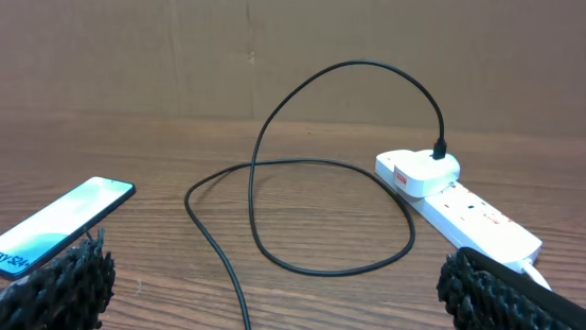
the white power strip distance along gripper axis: 205 mm
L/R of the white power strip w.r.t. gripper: right
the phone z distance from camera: 349 mm
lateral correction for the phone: 263 mm left
